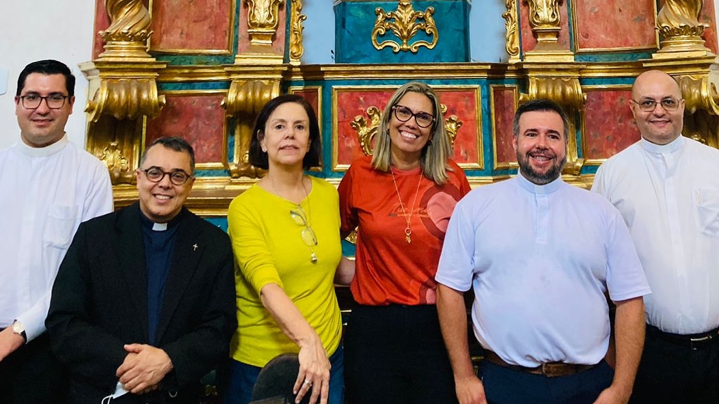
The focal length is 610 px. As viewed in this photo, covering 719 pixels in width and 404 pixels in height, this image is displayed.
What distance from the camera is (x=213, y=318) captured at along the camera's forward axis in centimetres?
170

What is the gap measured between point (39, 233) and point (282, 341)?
841mm

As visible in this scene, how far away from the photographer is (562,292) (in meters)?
1.60

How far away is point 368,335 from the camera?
1744mm

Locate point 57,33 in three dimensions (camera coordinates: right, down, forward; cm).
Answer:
(-157, -88, 322)

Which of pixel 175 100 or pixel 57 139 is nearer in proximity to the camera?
pixel 57 139

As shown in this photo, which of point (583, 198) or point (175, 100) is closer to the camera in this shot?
point (583, 198)

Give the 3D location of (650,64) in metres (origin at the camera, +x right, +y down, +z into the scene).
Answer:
(1.45, -0.69, 3.01)

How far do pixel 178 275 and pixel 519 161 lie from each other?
1031 millimetres

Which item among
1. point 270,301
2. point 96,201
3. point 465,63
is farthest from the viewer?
point 465,63

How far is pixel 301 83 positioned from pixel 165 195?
157 centimetres

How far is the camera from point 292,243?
1.75m

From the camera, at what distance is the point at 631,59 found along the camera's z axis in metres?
3.13

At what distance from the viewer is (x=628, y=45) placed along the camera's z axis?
315 cm

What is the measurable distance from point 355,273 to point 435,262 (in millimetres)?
267

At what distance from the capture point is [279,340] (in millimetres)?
1744

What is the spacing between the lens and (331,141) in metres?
3.10

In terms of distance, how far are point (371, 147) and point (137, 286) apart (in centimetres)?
166

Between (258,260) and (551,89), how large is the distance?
1949 millimetres

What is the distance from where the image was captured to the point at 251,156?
6.47 feet

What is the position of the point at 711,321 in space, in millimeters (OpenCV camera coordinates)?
(1060, 360, 1796)

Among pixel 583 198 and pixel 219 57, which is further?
pixel 219 57

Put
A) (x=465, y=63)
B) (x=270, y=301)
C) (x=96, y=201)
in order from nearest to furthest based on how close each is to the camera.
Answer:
(x=270, y=301) < (x=96, y=201) < (x=465, y=63)
